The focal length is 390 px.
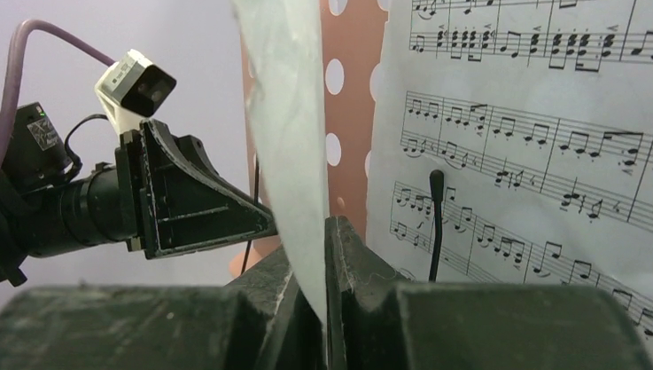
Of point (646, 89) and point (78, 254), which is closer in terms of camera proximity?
point (646, 89)

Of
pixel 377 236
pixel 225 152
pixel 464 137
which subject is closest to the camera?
pixel 464 137

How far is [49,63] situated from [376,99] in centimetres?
58.9

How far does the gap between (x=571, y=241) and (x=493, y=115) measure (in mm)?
48

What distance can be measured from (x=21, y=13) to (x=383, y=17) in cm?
59.9

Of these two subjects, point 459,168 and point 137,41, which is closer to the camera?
point 459,168

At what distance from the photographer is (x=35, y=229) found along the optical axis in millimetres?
300

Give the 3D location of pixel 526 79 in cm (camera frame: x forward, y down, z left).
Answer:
(12.3, -3.4, -6.5)

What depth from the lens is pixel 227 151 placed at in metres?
0.761

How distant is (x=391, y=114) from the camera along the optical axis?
181mm

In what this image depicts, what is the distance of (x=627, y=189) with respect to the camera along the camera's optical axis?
0.338 feet

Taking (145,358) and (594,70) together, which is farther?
(594,70)

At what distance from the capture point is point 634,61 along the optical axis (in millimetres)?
97

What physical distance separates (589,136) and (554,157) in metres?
0.012

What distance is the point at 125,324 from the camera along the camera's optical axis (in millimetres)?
31

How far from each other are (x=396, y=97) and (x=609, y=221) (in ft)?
0.321

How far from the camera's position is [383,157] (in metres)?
0.191

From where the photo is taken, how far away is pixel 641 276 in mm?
103

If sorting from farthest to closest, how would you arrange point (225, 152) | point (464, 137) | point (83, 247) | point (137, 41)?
point (225, 152) > point (137, 41) > point (83, 247) > point (464, 137)

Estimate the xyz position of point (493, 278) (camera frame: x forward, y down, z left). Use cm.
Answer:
(14.6, 3.5, -6.4)

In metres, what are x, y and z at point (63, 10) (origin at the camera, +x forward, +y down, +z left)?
(0.557, -0.257, 0.387)

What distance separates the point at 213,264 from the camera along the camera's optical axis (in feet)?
2.633

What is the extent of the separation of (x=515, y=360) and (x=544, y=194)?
110 mm
